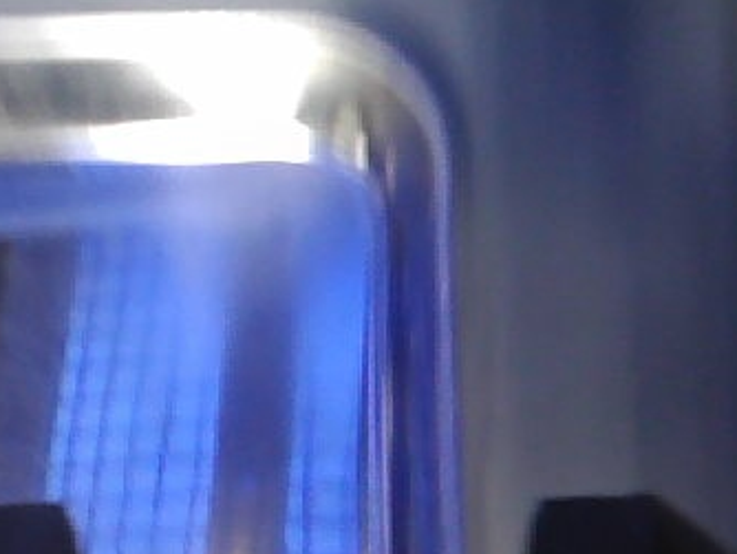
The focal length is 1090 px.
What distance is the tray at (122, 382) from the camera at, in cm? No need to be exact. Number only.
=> 25
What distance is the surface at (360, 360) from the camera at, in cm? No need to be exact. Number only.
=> 26
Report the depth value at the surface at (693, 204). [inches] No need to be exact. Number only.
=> 9
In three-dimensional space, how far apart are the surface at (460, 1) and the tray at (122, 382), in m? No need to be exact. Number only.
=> 0.12
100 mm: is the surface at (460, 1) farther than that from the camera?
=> Yes
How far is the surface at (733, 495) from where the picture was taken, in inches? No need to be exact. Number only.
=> 9
